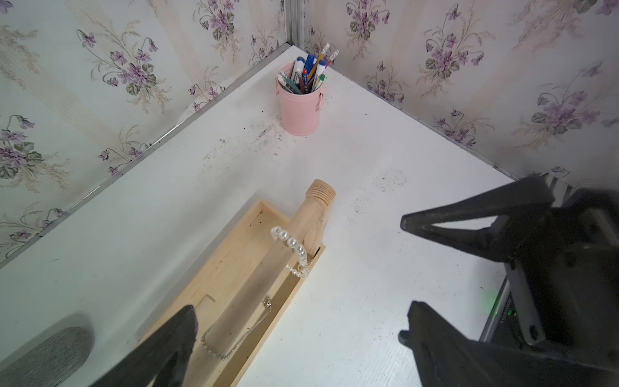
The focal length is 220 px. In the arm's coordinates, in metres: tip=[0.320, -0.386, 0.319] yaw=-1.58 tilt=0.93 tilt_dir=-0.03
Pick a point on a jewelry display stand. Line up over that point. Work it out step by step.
Jewelry display stand: pixel (241, 291)
Spot straight below the gripper: (301, 308)
Gap right in the picture ≈ -0.045 m
Gap up in the picture ≈ 0.013 m
Picture right, in the arm's axes = (cos(yaw), sin(yaw)) = (cos(-1.58), sin(-1.58)) = (-0.009, -1.000)
Picture up, in the arm's axes = (-sin(yaw), cos(yaw)) = (1.000, -0.009)
Move = gap right × picture right + gap up × picture up = -0.045 × (-0.009, -1.000) + 0.013 × (1.000, -0.009) = (0.013, 0.045) m
Target = tip + move = (0.320, -0.386) + (0.013, 0.045) = (0.333, -0.341) m
Length of the move = √(0.013² + 0.045²) = 0.047 m
Already lined up (within 0.02 m)? 0.047 ≥ 0.02, so no
